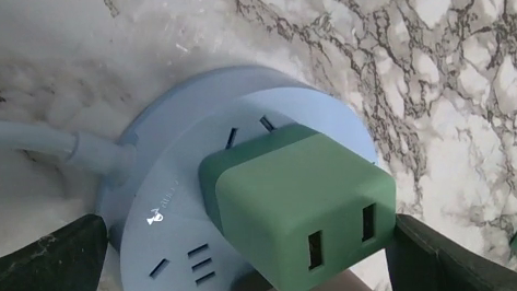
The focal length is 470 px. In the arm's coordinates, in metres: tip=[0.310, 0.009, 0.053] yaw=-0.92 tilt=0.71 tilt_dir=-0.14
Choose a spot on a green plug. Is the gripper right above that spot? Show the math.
Green plug: at (298, 198)
Going straight down, the gripper lands at: (247, 225)
Gap right in the picture ~ 0.001 m
Gap up in the picture ~ 0.021 m
Picture right, in the arm's axes = (cos(yaw), sin(yaw)) = (cos(-0.92), sin(-0.92)) = (0.606, -0.796)
Picture up, in the arm's axes = (-sin(yaw), cos(yaw)) = (0.796, 0.606)
Move = gap right * picture right + gap up * picture up = 0.001 * (0.606, -0.796) + 0.021 * (0.796, 0.606) = (0.017, 0.012) m
Target = tip + move = (0.310, 0.009) + (0.017, 0.012) = (0.327, 0.021) m
Length of the move = sqrt(0.017**2 + 0.012**2) = 0.021 m
Lined up (within 0.02 m)? 0.021 >= 0.02, so no
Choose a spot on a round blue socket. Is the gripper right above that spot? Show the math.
Round blue socket: at (177, 266)
Going straight down, the gripper lands at: (247, 225)
Gap right in the picture ~ -0.019 m
Gap up in the picture ~ -0.015 m
Picture right, in the arm's axes = (cos(yaw), sin(yaw)) = (cos(-0.92), sin(-0.92)) = (0.606, -0.796)
Picture up, in the arm's axes = (-sin(yaw), cos(yaw)) = (0.796, 0.606)
Move = gap right * picture right + gap up * picture up = -0.019 * (0.606, -0.796) + (-0.015) * (0.796, 0.606) = (-0.023, 0.006) m
Target = tip + move = (0.310, 0.009) + (-0.023, 0.006) = (0.287, 0.015) m
Length of the move = sqrt((-0.023)**2 + 0.006**2) = 0.024 m
Lined up (within 0.02 m)? 0.024 >= 0.02, so no
